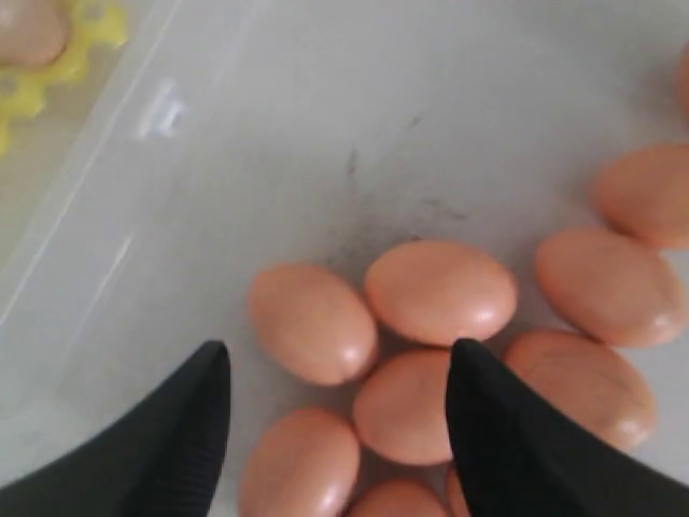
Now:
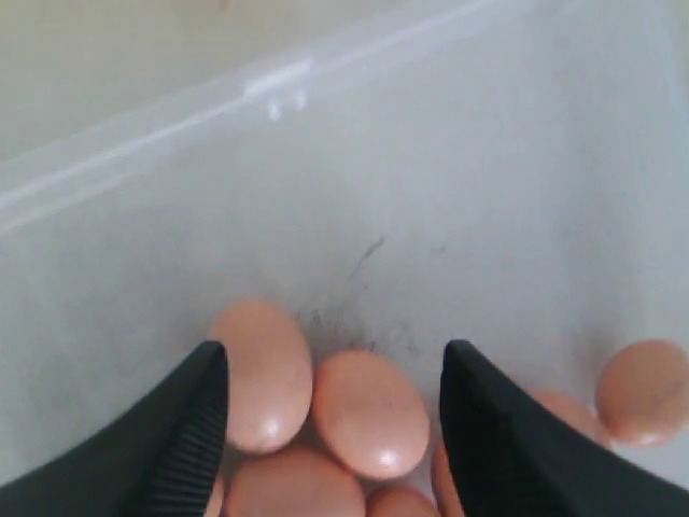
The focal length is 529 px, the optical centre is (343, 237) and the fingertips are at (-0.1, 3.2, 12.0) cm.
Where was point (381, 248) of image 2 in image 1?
[359, 158]
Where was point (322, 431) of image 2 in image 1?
[400, 333]
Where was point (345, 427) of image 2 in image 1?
[418, 319]
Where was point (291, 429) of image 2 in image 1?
[365, 348]
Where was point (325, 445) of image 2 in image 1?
[411, 341]
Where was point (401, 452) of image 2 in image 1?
[492, 310]
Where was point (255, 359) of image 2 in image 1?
[295, 313]
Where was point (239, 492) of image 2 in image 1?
[363, 417]
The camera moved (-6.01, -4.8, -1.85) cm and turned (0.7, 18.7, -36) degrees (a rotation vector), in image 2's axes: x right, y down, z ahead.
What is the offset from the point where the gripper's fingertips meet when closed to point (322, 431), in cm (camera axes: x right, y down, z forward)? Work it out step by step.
In image 1: (400, 333)
Lens distortion: small
Corrected for the turn = (400, 333) rotated by (-0.7, -18.7, 36) degrees = (164, 304)
Parallax in x = 164 - 322 = -158 px
Pixels from centre = 164 - 343 = -179 px
Depth = (focal length · move right - pixels from centre · move ahead) / parallax = (529 · (-6.01) - (-179) · (-1.85)) / (-158) = (-3179.29 - 331.15) / (-158) = -3510.44 / (-158) = 22.2 cm
Right of the camera = (x - centre x) · depth / focal length = (322 - 343) · 22.2 / 529 = -0.9 cm
Down from the camera = (y - centre y) · depth / focal length = (431 - 237) · 22.2 / 529 = 8.1 cm
From the fingertips = (right, down, depth) - fingertips = (-0.9, 8.1, 22.2) - (-0.1, 3.2, 12.0) = (-0.8, 4.9, 10.2) cm
Would closing now pinch that exact spot? no
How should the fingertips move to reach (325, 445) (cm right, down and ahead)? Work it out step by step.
In image 1: (411, 341)
Lens distortion: small
Corrected for the turn = (411, 341) rotated by (-0.7, -18.7, 36) degrees = (168, 317)
Parallax in x = 168 - 325 = -157 px
Pixels from centre = 168 - 343 = -175 px
Depth = (focal length · move right - pixels from centre · move ahead) / parallax = (529 · (-6.01) - (-175) · (-1.85)) / (-157) = (-3179.29 - 323.75) / (-157) = -3503.04 / (-157) = 22.3 cm
Right of the camera = (x - centre x) · depth / focal length = (325 - 343) · 22.3 / 529 = -0.8 cm
Down from the camera = (y - centre y) · depth / focal length = (445 - 237) · 22.3 / 529 = 8.8 cm
From the fingertips = (right, down, depth) - fingertips = (-0.8, 8.8, 22.3) - (-0.1, 3.2, 12.0) = (-0.7, 5.6, 10.3) cm
Would closing now pinch that exact spot? no
